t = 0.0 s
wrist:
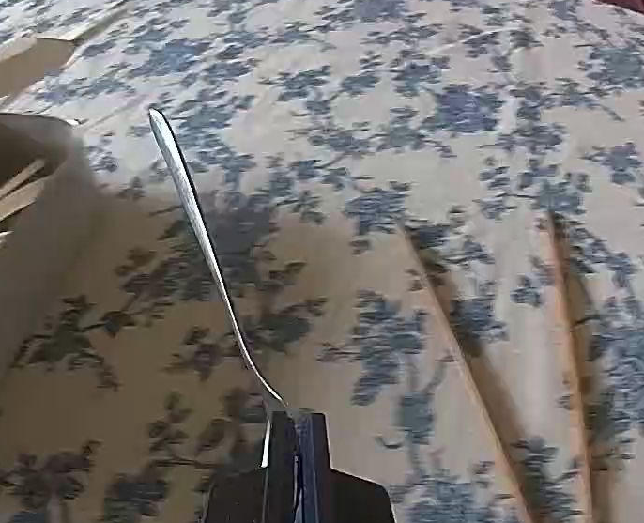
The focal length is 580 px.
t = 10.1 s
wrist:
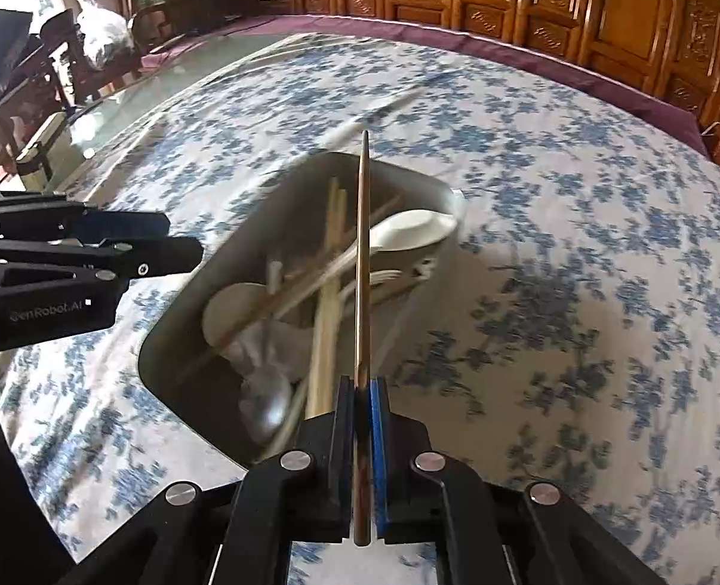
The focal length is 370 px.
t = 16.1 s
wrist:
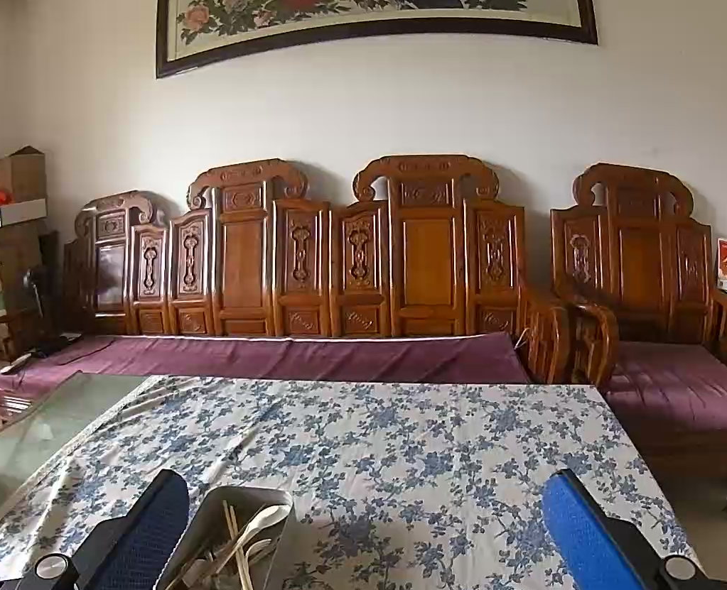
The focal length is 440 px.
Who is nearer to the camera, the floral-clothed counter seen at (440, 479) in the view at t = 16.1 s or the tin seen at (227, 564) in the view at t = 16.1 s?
It looks like the tin is nearer.
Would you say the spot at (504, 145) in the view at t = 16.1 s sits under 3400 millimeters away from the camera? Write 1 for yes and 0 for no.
1
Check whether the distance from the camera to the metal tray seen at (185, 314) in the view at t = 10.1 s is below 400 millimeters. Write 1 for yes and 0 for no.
1
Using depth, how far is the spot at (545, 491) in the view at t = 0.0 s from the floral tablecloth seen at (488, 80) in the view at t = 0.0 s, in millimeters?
It's about 305 millimeters.
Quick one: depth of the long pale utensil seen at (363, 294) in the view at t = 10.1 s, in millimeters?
Looks like 146 millimeters.
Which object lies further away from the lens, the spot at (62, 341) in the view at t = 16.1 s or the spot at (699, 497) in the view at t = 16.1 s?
The spot at (62, 341) in the view at t = 16.1 s, by depth.
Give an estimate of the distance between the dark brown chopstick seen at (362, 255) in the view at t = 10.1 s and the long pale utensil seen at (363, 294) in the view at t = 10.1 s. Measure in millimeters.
About 20 millimeters apart.
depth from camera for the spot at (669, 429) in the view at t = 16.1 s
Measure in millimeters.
Somewhere near 860 millimeters.
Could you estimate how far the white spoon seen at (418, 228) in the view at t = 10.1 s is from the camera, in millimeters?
Roughly 219 millimeters.
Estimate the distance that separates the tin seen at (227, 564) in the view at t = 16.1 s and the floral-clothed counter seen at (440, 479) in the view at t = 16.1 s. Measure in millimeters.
335 millimeters
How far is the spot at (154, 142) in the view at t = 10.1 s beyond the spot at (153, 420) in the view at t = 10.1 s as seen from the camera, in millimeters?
About 210 millimeters further away.
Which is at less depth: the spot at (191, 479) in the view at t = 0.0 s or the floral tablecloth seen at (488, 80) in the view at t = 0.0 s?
Going with the spot at (191, 479) in the view at t = 0.0 s.
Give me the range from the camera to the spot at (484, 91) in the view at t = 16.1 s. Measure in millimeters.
Approximately 1465 millimeters.
